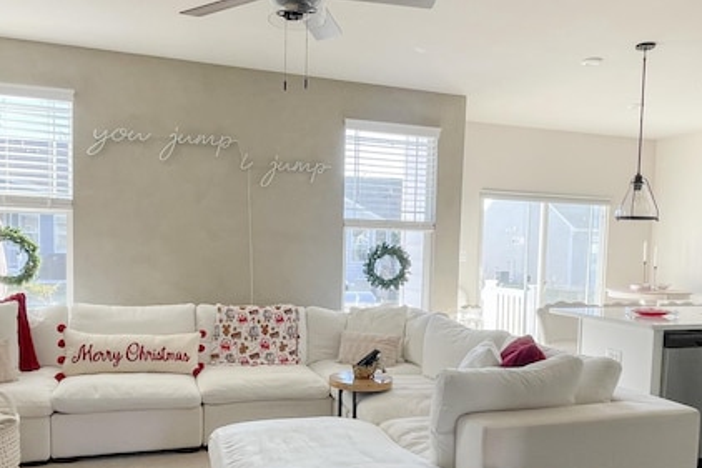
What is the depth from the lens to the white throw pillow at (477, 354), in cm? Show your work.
Edges: (459, 364), (500, 361)
True span across the line of sight ≈ 20.2 cm
Span in pixels = √((500 − 459)² + (364 − 361)²) = 41 px
Focal length ≈ 570 px
Distance = focal length × true span / span in pixels = 570 × 20.2 / 41 = 280.8 cm
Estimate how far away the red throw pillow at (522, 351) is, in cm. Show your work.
Edges: (499, 364), (543, 350)
True span across the line of sight ≈ 21.6 cm
Span in pixels = √((543 − 499)² + (364 − 350)²) = 46 px
Distance = focal length × true span / span in pixels = 570 × 21.6 / 46 = 267.7 cm
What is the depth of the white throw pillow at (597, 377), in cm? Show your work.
Edges: (597, 356), (597, 403)
True span across the line of sight ≈ 21.0 cm
Span in pixels = 403 − 356 = 47 px
Distance = focal length × true span / span in pixels = 570 × 21.0 / 47 = 254.7 cm
